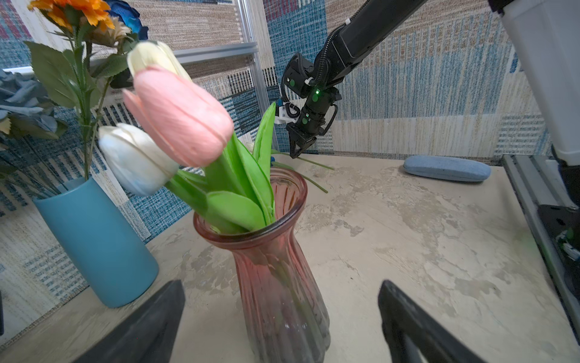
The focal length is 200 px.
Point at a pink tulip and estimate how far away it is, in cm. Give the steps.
Position in the image: (184, 119)
Endpoints: (154, 141), (200, 87)
Span in pixels = √((200 − 154)² + (141 − 87)²) = 71 px
Real span ≈ 3.0 cm
Distance = focal length × real span ÷ span in pixels = 200 × 3.0 ÷ 71 = 8.5 cm
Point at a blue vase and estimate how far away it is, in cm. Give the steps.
Position in the image: (113, 260)
Endpoints: (64, 192), (139, 296)
Span in pixels = √((139 − 64)² + (296 − 192)²) = 128 px
Real span ≈ 21.0 cm
Distance = focal length × real span ÷ span in pixels = 200 × 21.0 ÷ 128 = 32.8 cm
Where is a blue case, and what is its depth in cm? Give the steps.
Position in the image: (446, 168)
Endpoints: (445, 179), (448, 157)
Span in pixels = √((448 − 445)² + (179 − 157)²) = 22 px
Real span ≈ 5.5 cm
Distance = focal length × real span ÷ span in pixels = 200 × 5.5 ÷ 22 = 50.0 cm
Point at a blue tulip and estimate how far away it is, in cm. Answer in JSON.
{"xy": [137, 28], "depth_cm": 37.5}
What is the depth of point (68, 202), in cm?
30.0
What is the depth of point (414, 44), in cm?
51.2
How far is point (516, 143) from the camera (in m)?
0.493
